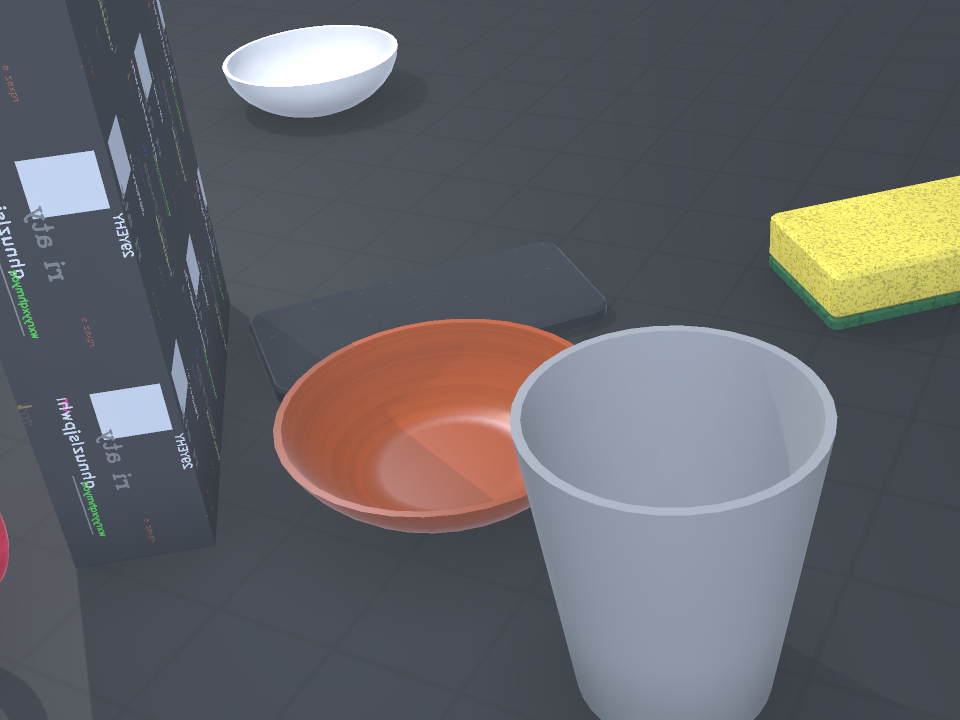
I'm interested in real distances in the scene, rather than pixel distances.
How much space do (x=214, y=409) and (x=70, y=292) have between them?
0.12 m

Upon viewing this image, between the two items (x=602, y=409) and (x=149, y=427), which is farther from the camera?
(x=149, y=427)

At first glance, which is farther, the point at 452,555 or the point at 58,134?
the point at 452,555

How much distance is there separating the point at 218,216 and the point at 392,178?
104mm

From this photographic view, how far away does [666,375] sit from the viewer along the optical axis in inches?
15.21

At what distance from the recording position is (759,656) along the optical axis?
1.173 ft

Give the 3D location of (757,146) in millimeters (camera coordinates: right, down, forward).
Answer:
(163, -125, 730)

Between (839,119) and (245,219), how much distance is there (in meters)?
0.36

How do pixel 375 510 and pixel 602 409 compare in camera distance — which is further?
pixel 375 510

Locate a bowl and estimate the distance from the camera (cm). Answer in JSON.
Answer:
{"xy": [311, 65], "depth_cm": 88.6}

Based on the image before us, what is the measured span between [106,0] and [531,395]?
204 mm

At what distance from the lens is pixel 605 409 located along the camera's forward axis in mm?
388

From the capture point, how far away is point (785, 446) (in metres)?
0.37

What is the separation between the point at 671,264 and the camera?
2.040 feet

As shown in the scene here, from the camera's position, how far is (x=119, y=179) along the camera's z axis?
39.8 cm

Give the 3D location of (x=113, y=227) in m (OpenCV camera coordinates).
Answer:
(-0.117, -0.042, 0.398)

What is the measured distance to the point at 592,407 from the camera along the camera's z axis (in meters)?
0.39

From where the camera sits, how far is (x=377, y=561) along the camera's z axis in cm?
45.7
